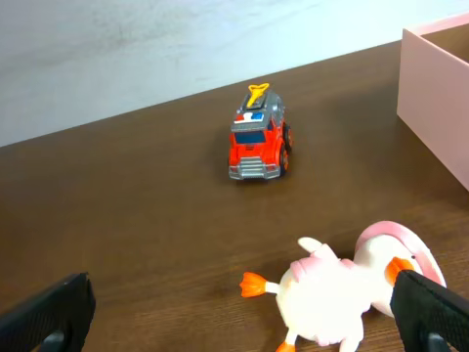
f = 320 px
**Question:** Is the red toy fire truck at (x=259, y=147) located at the right of the gripper, in this picture? Return a boolean.
**Answer:** true

**Question:** How far in front of the end effector tip, along its axis, is the red toy fire truck at (x=259, y=147)?
**Answer:** Around 23.6 cm forward.

